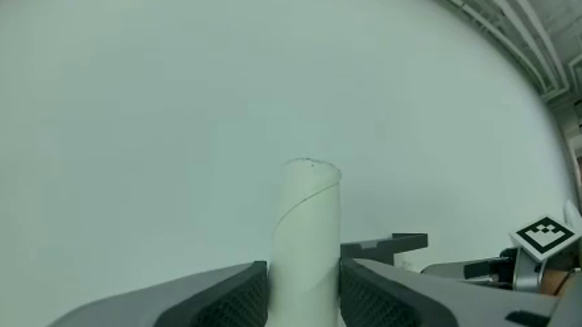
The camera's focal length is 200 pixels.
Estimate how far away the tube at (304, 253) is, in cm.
11.9
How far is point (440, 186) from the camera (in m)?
0.460
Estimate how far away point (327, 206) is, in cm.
11.6
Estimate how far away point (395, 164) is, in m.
0.431
